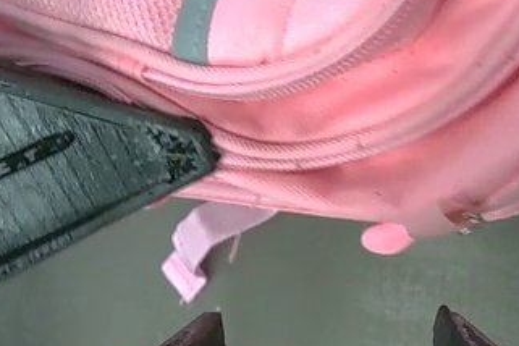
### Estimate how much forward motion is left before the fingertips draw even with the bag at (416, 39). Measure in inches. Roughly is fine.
roughly 2 inches

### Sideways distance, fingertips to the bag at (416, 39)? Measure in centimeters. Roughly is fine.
2 centimeters to the right

